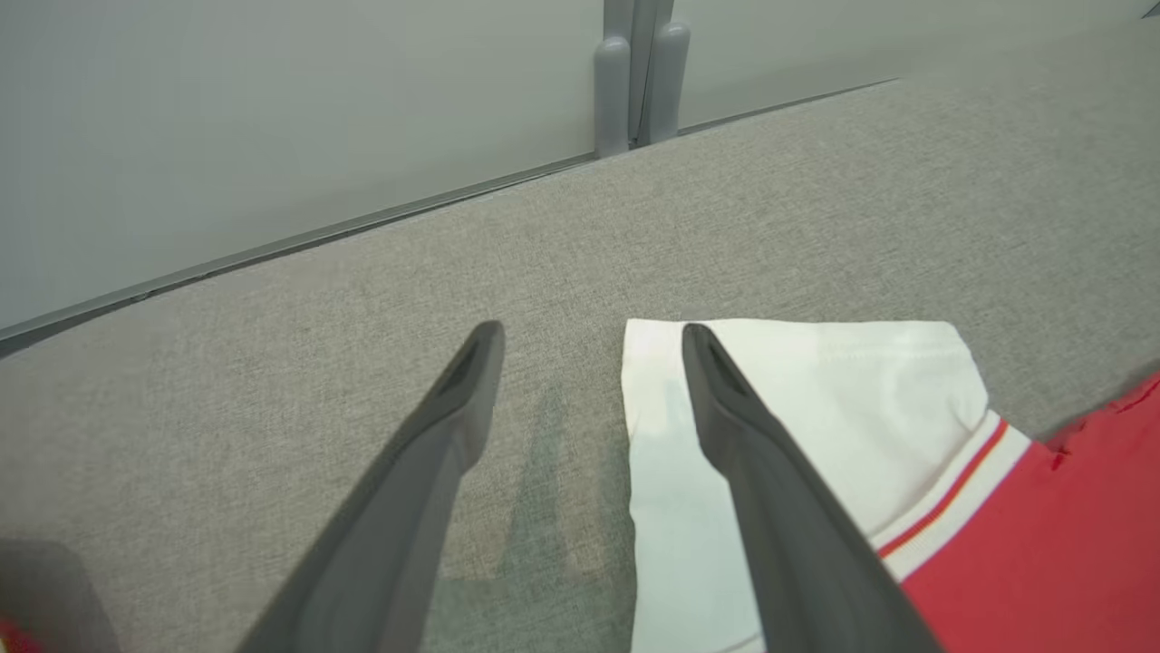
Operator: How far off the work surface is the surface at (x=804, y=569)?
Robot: 10.5 cm
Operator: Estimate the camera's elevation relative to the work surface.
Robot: 17.1 cm
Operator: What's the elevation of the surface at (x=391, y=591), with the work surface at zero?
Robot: 10.6 cm
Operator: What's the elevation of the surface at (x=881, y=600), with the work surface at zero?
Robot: 10.9 cm
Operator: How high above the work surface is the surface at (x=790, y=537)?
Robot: 10.2 cm
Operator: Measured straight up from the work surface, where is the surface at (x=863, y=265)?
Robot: 0.0 cm
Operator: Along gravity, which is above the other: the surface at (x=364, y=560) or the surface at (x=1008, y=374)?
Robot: The surface at (x=364, y=560)
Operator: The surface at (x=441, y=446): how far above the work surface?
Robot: 9.6 cm
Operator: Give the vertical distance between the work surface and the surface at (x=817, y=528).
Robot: 10.3 cm
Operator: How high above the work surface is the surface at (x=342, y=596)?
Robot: 11.0 cm
